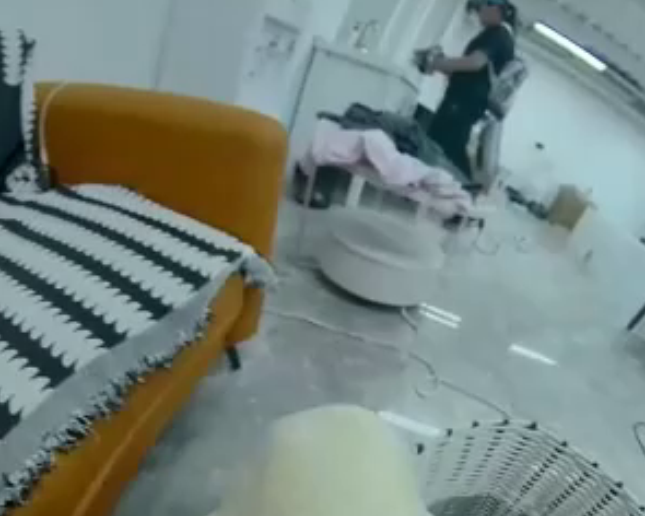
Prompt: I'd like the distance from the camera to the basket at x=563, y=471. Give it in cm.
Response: ~23.6 centimetres

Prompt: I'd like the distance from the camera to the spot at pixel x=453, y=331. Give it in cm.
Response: ~108.7 centimetres

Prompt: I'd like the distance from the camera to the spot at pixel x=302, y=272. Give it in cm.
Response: ~119.8 centimetres

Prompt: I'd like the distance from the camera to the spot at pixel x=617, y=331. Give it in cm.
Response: ~153.1 centimetres

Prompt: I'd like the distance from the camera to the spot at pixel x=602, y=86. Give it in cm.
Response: ~386.1 centimetres

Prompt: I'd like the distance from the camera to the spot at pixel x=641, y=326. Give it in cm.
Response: ~159.0 centimetres

